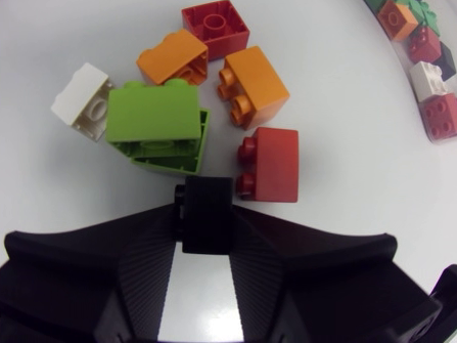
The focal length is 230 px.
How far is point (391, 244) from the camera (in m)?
0.036
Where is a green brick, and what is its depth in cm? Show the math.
Position in the image: (153, 113)
Edges: (108, 120), (199, 117)
Apparent size = √((199 - 108)² + (120 - 117)²) = 91 px
True size ≈ 3.0 cm
Distance from the camera = focal length · true size / apparent size = 230 · 3.0 / 91 = 7.6 cm
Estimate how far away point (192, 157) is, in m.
0.110
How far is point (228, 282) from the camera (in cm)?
11.0
